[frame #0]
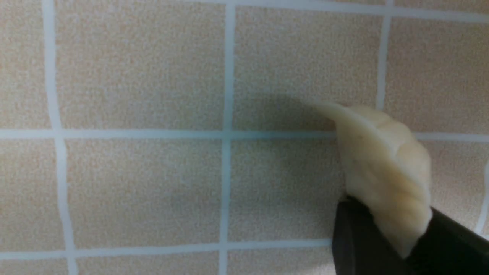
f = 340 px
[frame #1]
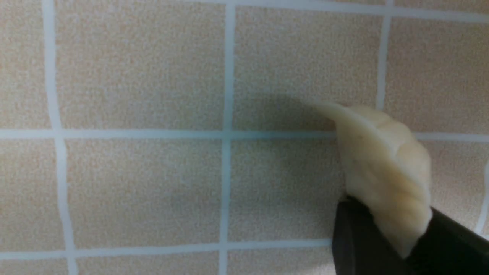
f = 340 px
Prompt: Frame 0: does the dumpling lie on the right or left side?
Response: right

